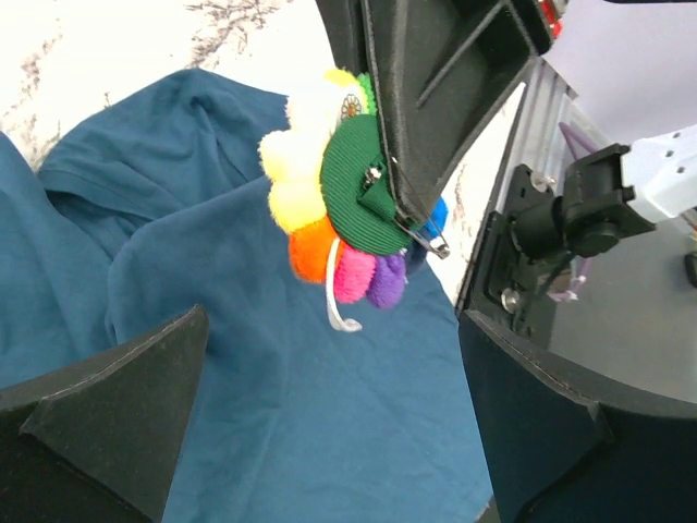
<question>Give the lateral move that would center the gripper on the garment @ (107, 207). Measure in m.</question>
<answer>Roughly 0.154 m left for the garment @ (107, 207).</answer>
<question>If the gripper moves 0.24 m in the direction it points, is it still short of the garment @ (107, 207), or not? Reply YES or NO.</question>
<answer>NO</answer>
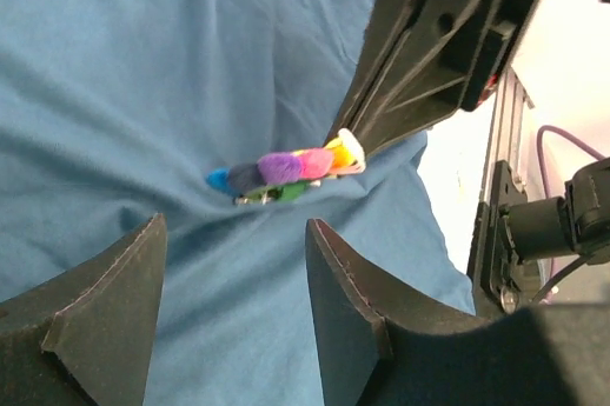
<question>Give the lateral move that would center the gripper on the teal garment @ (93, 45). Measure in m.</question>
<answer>Roughly 0.072 m left for the teal garment @ (93, 45).</answer>
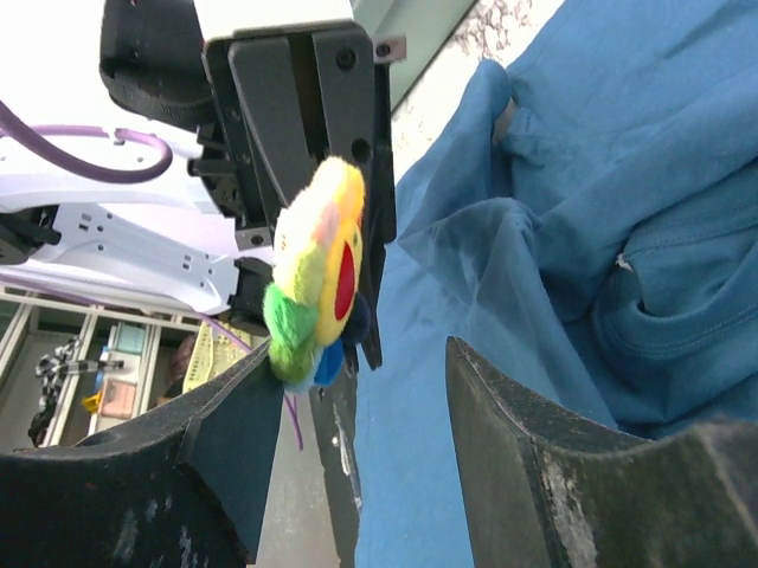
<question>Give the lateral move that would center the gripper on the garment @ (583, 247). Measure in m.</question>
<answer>Roughly 0.108 m right for the garment @ (583, 247).</answer>
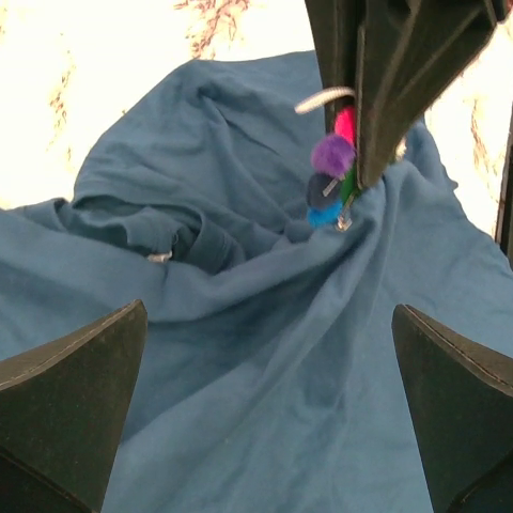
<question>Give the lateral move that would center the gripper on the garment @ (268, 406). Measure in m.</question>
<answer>Roughly 0.007 m left for the garment @ (268, 406).</answer>
